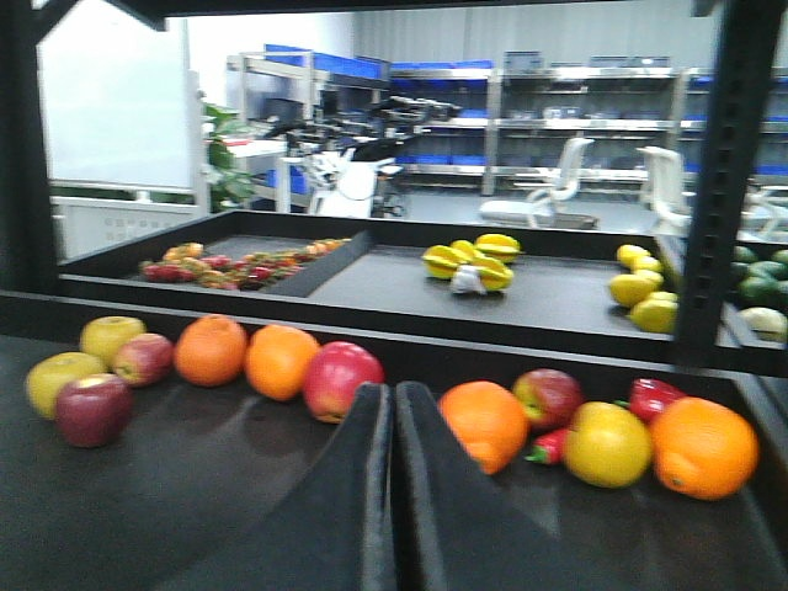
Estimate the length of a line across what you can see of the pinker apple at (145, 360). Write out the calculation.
Physical size ≈ 6.7 cm
Edge pixels: (126, 341), (163, 377)
Size in the image = √((163 − 126)² + (377 − 341)²) = 52 px
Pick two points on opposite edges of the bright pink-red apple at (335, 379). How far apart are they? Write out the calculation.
Physical size ≈ 9.2 cm
Edge pixels: (307, 405), (366, 351)
Size in the image = √((366 − 307)² + (405 − 351)²) = 80 px
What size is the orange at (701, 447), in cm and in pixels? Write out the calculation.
Physical size ≈ 9.3 cm
Edge pixels: (685, 494), (718, 404)
Size in the image = √((718 − 685)² + (494 − 404)²) = 96 px
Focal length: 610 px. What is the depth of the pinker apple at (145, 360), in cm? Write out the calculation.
Depth = focal length × physical size / size in the image = 610 × 6.7 / 52 = 78.6 cm
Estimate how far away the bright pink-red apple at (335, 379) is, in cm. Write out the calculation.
Depth = focal length × physical size / size in the image = 610 × 9.2 / 80 = 70.2 cm
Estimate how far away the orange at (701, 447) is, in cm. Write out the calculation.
Depth = focal length × physical size / size in the image = 610 × 9.3 / 96 = 59.1 cm
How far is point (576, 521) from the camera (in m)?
0.563
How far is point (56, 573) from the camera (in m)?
0.492
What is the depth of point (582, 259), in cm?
149.7
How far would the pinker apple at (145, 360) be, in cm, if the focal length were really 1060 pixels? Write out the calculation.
Depth = focal length × physical size / size in the image = 1060 × 6.7 / 52 = 136.6 cm
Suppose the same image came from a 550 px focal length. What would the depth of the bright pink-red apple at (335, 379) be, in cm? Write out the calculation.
Depth = focal length × physical size / size in the image = 550 × 9.2 / 80 = 63.2 cm
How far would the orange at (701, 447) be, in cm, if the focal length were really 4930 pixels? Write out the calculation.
Depth = focal length × physical size / size in the image = 4930 × 9.3 / 96 = 477.6 cm
